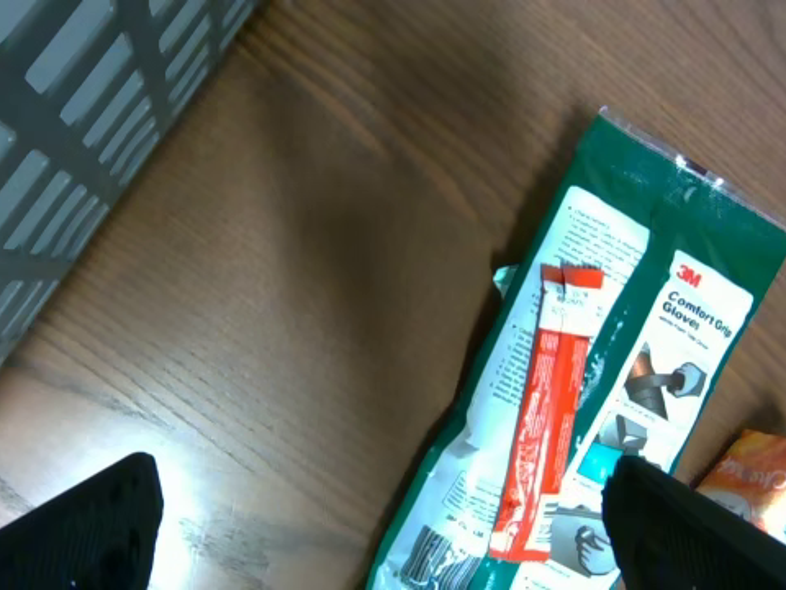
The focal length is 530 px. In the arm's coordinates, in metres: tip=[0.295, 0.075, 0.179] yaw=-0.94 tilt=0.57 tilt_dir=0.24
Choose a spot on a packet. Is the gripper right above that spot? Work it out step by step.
Packet: at (776, 476)
Where the gripper would land: (290, 383)
Gap right in the image ≈ 0.263 m
Gap up in the image ≈ -0.051 m
Image right, in the arm's axes = (cos(yaw), sin(yaw)) = (cos(-0.94), sin(-0.94)) = (0.590, -0.808)
Image up, in the arm's axes = (-sin(yaw), cos(yaw)) = (0.808, 0.590)
Move = gap right × image right + gap up × image up = 0.263 × (0.590, -0.808) + (-0.051) × (0.808, 0.590) = (0.114, -0.243) m
Target = tip + move = (0.295, 0.075) + (0.114, -0.243) = (0.409, -0.168) m
Length of the move = √(0.114² + (-0.243)²) = 0.268 m
Lined up (within 0.02 m)? 0.268 ≥ 0.02, so no
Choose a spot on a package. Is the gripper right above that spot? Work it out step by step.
Package: at (649, 220)
Where the gripper would land: (290, 383)
Gap right in the image ≈ 0.179 m
Gap up in the image ≈ 0.086 m
Image right, in the arm's axes = (cos(yaw), sin(yaw)) = (cos(-0.94), sin(-0.94)) = (0.590, -0.808)
Image up, in the arm's axes = (-sin(yaw), cos(yaw)) = (0.808, 0.590)
Move = gap right × image right + gap up × image up = 0.179 × (0.590, -0.808) + 0.086 × (0.808, 0.590) = (0.175, -0.094) m
Target = tip + move = (0.295, 0.075) + (0.175, -0.094) = (0.470, -0.019) m
Length of the move = √(0.175² + (-0.094)²) = 0.199 m
Lined up (within 0.02 m)? 0.199 ≥ 0.02, so no
